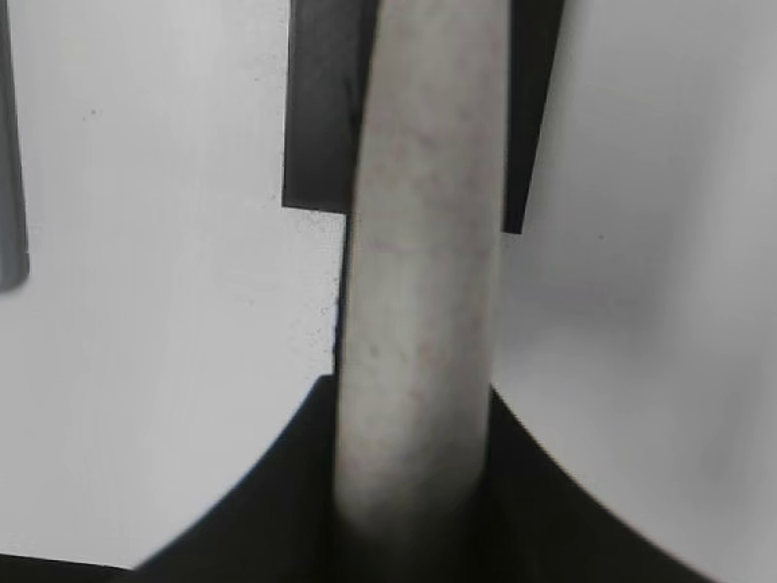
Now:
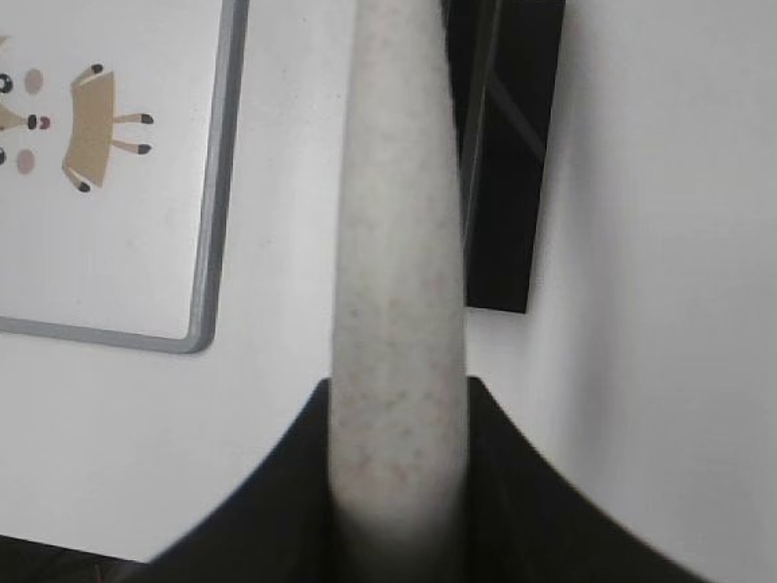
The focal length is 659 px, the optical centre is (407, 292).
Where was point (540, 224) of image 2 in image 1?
[565, 87]
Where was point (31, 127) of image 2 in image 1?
out of view
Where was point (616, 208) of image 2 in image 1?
[692, 62]
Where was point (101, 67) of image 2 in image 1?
out of view
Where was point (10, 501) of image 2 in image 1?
out of view
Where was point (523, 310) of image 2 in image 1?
[526, 228]
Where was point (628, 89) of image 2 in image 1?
out of view
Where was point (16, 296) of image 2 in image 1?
out of view
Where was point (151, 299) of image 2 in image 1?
out of view
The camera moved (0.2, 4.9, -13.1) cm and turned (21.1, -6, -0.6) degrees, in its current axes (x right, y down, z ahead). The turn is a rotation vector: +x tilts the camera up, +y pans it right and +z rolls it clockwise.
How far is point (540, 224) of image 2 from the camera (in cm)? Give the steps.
In image 1: (565, 87)
Lens distortion: small
Without the rotation = (565, 87) rotated by (-21.1, 6, 0.6) degrees = (633, 336)
Parallax in y = 336 - 224 = 112 px
Pixels from centre = 336 - 292 = 44 px
Depth = (focal length * move down - pixels from centre * move ahead) / parallax = (659 * 4.9 - 44 * (-13.1)) / 112 = (3229.1 - (-576.4)) / 112 = 3805.5 / 112 = 34.0 cm
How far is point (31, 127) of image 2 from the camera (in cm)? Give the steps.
In image 1: out of view, so can't triangulate
Estimated depth: about 36.1 cm
